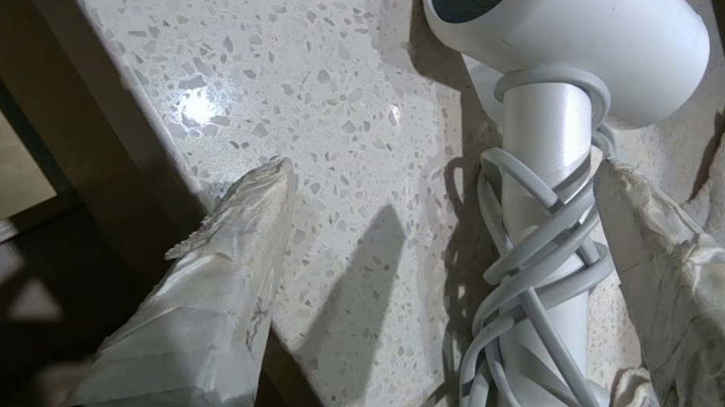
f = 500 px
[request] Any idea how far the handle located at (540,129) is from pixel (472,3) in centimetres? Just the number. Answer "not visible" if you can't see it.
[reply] 5
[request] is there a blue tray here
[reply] No.
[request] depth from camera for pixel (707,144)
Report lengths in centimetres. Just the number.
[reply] 38
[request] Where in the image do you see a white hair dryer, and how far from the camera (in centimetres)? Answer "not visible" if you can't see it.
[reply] (566,24), 17cm
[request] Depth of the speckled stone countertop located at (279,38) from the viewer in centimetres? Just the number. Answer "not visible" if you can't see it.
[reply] 17
